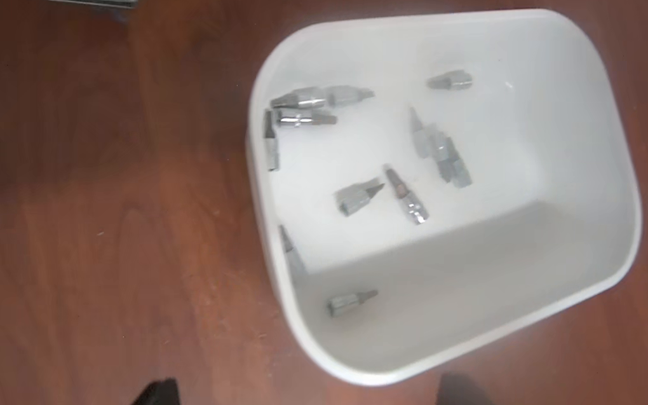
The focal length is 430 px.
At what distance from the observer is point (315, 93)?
10.55 inches

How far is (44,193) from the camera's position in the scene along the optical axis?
21.7 centimetres

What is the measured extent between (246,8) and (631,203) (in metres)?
0.289

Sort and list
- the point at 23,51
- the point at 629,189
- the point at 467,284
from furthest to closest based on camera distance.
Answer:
the point at 629,189 → the point at 467,284 → the point at 23,51

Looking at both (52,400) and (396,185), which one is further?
(396,185)

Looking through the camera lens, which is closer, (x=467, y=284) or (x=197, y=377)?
(x=197, y=377)

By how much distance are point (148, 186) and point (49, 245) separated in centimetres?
5.4

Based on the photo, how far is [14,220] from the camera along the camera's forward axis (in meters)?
0.212

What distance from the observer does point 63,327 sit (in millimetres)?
218

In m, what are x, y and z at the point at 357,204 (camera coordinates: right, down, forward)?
(0.021, 0.000, 0.272)

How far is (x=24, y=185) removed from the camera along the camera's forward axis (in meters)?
0.214

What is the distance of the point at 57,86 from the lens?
22.1 centimetres

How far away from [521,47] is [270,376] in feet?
0.880

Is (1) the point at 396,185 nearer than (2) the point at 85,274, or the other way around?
(2) the point at 85,274

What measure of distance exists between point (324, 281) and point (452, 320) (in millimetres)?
75

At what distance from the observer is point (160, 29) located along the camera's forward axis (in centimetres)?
24.1

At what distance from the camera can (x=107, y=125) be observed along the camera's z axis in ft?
0.752

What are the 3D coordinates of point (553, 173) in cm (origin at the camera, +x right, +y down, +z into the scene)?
(18.0, -2.3, 34.1)

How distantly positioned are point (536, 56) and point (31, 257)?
342 mm

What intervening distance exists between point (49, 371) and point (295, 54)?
7.45 inches

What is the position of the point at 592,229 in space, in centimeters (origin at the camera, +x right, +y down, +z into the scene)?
(18.9, 1.6, 31.1)

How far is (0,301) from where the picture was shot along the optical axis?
20.9 cm

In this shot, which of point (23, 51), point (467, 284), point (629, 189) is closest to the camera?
point (23, 51)
